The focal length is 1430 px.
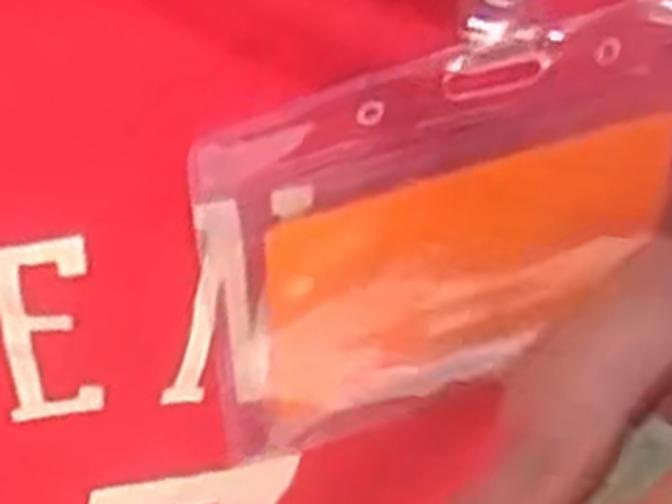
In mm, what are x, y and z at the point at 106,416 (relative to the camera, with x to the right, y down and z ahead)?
(-41, 30, 256)

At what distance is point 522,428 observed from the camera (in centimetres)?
22.2

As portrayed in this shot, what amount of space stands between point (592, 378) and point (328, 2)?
70mm

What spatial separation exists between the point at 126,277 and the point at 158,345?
0.77 inches

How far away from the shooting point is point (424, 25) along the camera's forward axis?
22.0cm

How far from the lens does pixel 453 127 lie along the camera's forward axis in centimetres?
23.0

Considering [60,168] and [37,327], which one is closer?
[60,168]

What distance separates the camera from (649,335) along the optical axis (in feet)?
0.738

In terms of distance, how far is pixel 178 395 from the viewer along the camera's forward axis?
0.841 ft

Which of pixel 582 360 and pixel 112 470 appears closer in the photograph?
pixel 582 360

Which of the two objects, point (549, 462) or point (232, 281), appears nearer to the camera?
point (549, 462)

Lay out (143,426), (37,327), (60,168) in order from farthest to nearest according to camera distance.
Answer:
(143,426) > (37,327) > (60,168)

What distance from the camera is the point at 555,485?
0.212 meters

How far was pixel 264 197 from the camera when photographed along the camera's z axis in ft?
0.751

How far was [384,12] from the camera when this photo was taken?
8.56 inches

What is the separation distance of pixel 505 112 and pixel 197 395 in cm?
7.5

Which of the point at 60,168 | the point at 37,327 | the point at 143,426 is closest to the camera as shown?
the point at 60,168

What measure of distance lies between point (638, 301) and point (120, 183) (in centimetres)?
8.3

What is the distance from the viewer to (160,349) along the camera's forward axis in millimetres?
244

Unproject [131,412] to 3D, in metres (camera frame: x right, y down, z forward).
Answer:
(-0.037, 0.029, 0.257)

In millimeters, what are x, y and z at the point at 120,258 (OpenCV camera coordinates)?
(-34, 1, 225)
